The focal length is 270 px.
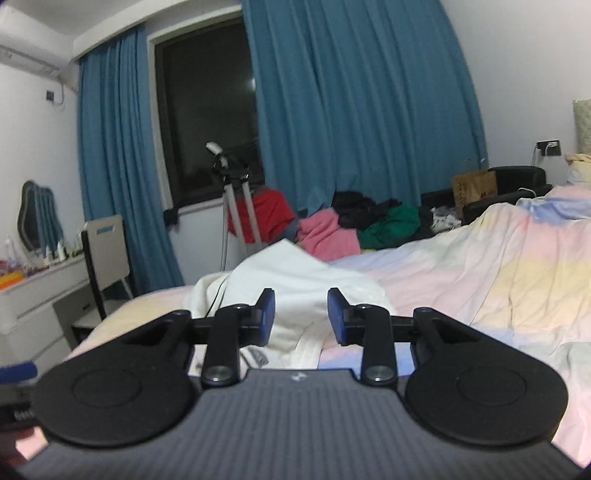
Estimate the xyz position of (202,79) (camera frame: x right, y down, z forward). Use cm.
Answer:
(-78.2, -122.1, 183.3)

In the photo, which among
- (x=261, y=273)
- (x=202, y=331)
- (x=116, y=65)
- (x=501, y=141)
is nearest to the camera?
(x=202, y=331)

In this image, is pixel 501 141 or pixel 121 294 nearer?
pixel 501 141

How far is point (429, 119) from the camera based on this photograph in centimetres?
152.1

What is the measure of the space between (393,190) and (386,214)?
37.5 cm

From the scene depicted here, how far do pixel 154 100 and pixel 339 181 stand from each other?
1.67m

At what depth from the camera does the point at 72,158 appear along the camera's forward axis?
1.78 meters

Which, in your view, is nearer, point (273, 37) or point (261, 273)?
point (261, 273)

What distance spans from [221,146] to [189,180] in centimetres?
37.6

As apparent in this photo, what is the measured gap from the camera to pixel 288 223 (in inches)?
59.62

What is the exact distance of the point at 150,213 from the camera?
1846 mm

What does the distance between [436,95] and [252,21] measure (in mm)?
1399

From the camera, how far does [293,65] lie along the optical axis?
1596 millimetres

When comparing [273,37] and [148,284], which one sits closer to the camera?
[273,37]

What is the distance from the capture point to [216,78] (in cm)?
181.7

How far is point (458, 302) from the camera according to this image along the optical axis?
41.0 centimetres

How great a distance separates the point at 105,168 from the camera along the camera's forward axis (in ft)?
6.23

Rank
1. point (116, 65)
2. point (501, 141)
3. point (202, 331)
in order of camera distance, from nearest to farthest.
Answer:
point (202, 331), point (501, 141), point (116, 65)

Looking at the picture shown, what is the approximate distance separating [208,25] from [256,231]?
1.80 m

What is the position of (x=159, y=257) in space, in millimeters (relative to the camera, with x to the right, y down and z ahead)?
(-1085, 185, 1906)

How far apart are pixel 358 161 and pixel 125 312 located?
1.52 metres

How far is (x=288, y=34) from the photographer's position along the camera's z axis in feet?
5.07

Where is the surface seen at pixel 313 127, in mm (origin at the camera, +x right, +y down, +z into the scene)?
(83, -687, 1677)
